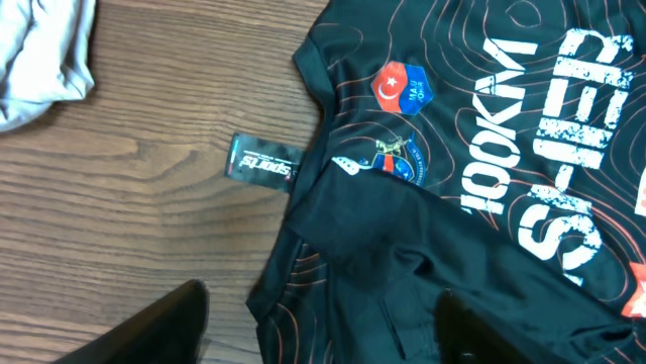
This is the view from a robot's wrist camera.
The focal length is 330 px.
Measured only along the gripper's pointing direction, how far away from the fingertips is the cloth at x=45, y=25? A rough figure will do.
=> 138 mm
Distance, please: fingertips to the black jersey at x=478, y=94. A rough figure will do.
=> 188 mm
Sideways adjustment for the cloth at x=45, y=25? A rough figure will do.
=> left 161 mm
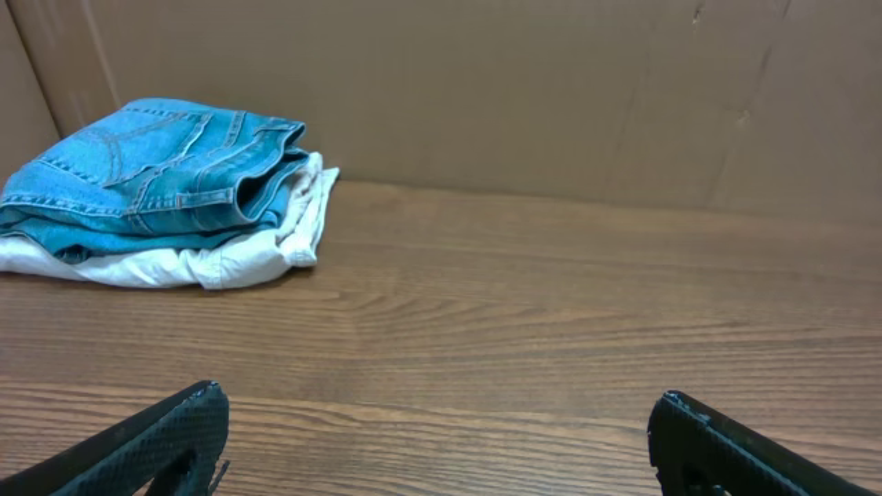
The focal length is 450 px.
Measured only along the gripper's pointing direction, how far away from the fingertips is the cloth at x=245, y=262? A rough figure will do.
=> 261 mm
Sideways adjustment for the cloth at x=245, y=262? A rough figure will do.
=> left 165 mm
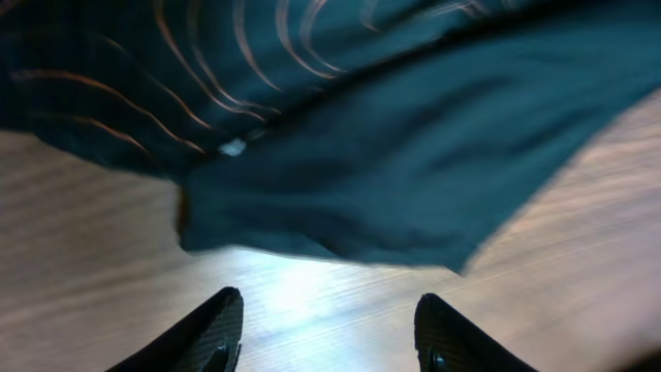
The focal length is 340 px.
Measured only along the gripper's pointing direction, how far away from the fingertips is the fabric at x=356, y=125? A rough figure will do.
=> 55 mm
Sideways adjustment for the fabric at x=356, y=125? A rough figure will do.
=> right 10 mm
